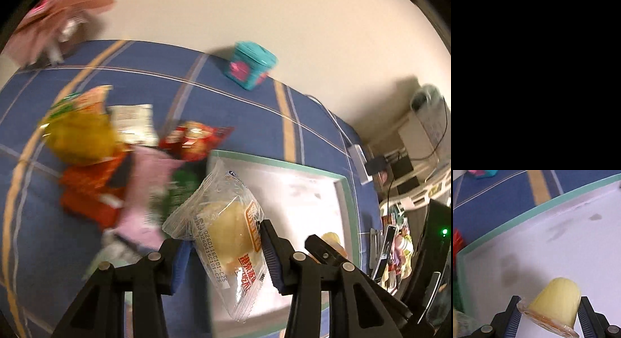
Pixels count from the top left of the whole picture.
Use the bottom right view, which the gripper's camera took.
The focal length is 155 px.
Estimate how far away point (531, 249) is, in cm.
21.2
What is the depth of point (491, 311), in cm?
19.5
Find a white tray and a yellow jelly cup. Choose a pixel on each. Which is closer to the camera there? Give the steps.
White tray: pixel (618, 181), depth: about 19.9 cm
Yellow jelly cup: pixel (558, 306), depth: about 9.8 cm
Comparison: 9.8 < 19.9
Answer: yellow jelly cup
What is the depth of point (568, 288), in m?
0.110
